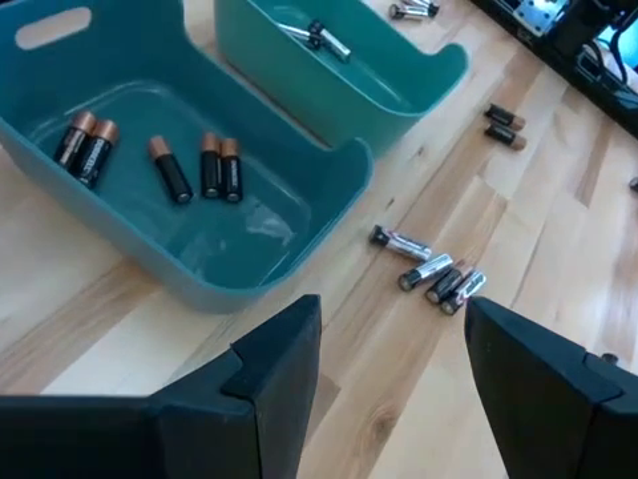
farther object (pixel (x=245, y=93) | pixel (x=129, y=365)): pixel (x=245, y=93)
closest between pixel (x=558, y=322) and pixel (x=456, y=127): pixel (x=558, y=322)
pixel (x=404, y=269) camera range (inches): 13.4
